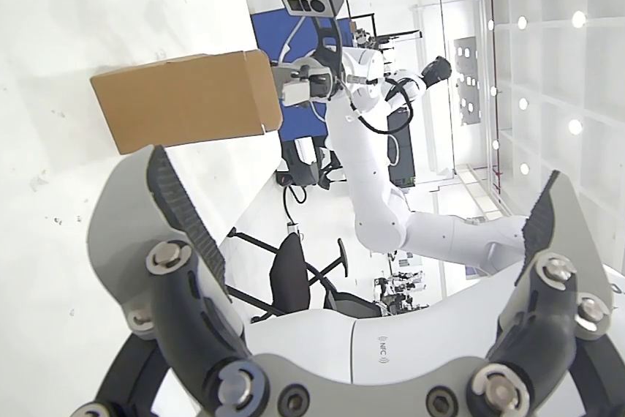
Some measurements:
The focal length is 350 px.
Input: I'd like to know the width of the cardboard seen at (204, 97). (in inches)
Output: 3 in.
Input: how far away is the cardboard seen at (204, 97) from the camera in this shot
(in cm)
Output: 34 cm.
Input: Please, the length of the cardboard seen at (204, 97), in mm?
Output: 172 mm.
